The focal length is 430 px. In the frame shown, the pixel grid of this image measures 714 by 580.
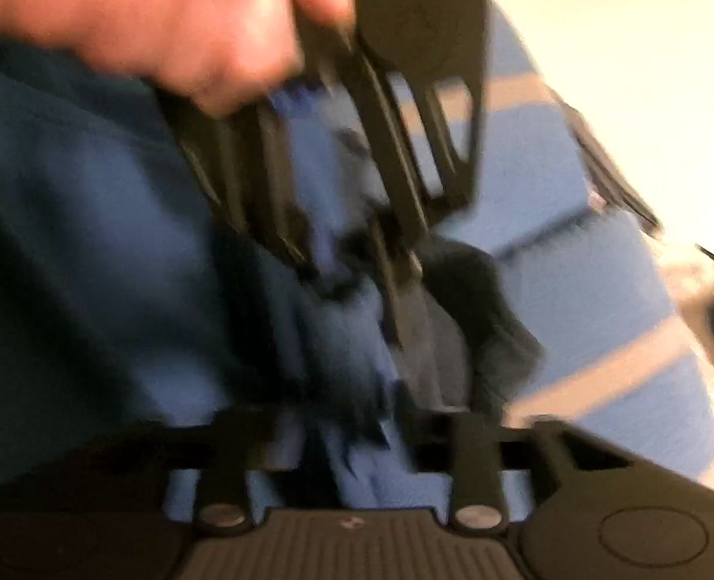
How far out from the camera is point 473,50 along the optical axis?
11.0 centimetres

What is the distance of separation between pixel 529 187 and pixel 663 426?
33.8 centimetres

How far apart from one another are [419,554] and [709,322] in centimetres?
67.6

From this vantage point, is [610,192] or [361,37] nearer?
[361,37]

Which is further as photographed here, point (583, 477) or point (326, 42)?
point (326, 42)

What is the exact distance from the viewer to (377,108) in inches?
5.07

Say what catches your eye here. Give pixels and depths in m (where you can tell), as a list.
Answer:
- pillow [617,310]: 0.450 m
- cuff [352,352]

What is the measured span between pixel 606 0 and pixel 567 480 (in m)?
1.12

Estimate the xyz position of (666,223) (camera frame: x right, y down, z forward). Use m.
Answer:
(0.596, -0.126, 0.685)

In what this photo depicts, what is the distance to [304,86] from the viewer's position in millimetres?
124

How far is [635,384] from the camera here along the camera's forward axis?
0.43 metres

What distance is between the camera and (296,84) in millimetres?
123

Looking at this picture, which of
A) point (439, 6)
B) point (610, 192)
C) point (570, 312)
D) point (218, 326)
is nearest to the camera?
point (439, 6)

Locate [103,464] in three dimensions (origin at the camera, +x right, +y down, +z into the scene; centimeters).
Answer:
(-4.8, 3.3, 6.9)

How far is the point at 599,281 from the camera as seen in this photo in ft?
1.52

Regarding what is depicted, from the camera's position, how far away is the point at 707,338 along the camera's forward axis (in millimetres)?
491

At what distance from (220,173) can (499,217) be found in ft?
1.38

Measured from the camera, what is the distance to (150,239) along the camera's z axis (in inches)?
8.02
